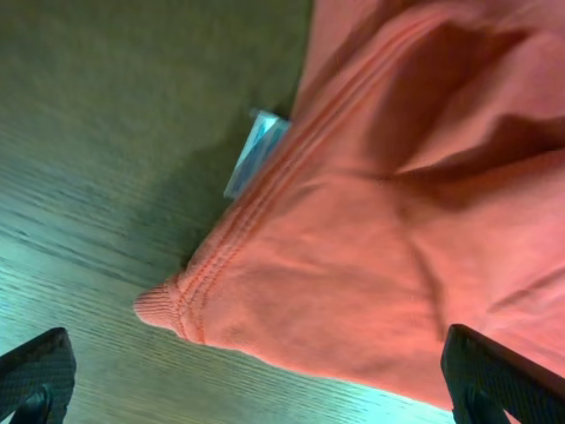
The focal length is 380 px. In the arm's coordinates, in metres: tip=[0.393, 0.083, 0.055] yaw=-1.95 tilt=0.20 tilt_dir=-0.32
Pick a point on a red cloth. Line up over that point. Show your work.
Red cloth: at (433, 212)
Where the gripper would land: (261, 251)
Gap right in the picture ≈ 0.069 m
Gap up in the picture ≈ 0.018 m
Picture right, in the arm's axes = (cos(yaw), sin(yaw)) = (cos(-1.95), sin(-1.95)) = (-0.370, -0.929)
Picture up, in the arm's axes = (-sin(yaw), cos(yaw)) = (0.929, -0.370)
Move = gap right × picture right + gap up × picture up = 0.069 × (-0.370, -0.929) + 0.018 × (0.929, -0.370) = (-0.009, -0.071) m
Goal = tip + move = (0.393, 0.083) + (-0.009, -0.071) = (0.384, 0.012) m
Length of the move = √((-0.009)² + (-0.071)²) = 0.072 m
Already lined up (within 0.02 m)? 0.072 ≥ 0.02, so no
